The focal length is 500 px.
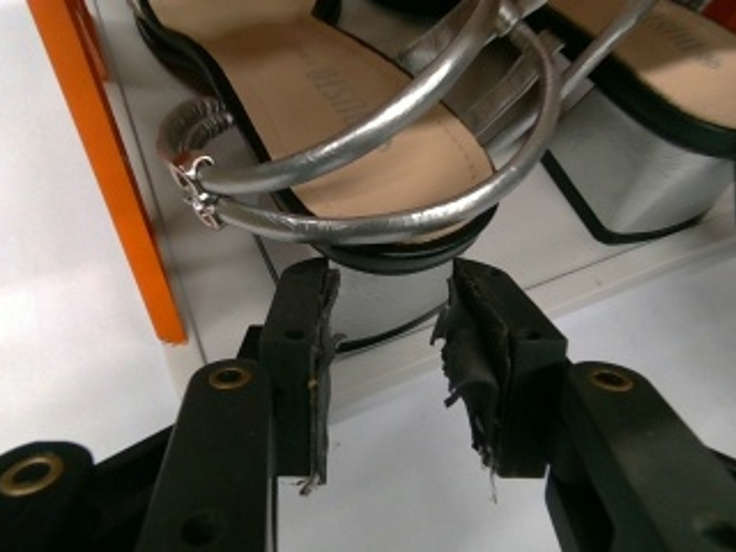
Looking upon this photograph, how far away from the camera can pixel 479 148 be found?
9.9cm

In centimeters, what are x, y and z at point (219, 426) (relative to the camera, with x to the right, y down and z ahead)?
(-1.8, 1.9, 6.1)

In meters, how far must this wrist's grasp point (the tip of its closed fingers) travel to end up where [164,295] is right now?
0.061

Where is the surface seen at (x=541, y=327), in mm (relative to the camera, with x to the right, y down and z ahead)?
(26, 8, 77)

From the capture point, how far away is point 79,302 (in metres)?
0.148

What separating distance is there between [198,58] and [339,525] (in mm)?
123

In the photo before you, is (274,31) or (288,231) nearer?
(288,231)

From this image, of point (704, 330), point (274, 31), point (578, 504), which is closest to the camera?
point (578, 504)

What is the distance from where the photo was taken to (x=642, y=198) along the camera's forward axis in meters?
0.162

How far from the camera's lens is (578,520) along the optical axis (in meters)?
0.068

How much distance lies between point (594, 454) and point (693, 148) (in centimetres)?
11.5

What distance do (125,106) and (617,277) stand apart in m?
0.183

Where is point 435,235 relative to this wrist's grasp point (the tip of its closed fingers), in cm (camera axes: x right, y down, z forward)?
(0.6, -1.4, -2.3)

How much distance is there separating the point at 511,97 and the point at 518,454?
10.0 centimetres

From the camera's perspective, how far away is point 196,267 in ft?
0.493

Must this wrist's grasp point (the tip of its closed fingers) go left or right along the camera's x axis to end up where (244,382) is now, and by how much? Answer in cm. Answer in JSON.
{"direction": "left", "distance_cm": 2.3}

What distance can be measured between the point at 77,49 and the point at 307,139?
0.173 ft

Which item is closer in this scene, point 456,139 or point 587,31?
point 456,139

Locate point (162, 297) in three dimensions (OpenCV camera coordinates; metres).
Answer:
(-0.054, 0.006, 0.127)

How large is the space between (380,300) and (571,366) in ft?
0.152

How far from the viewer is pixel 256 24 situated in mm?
134

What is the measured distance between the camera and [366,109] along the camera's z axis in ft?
0.332

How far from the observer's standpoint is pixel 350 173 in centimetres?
9.3

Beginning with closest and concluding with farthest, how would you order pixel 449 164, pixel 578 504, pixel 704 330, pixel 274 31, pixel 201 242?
pixel 578 504
pixel 449 164
pixel 274 31
pixel 201 242
pixel 704 330

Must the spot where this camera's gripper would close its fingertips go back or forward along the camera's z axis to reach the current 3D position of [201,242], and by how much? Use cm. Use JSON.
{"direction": "forward", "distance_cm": 4.2}

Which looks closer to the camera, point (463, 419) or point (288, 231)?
point (288, 231)

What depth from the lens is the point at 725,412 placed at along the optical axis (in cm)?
16.6
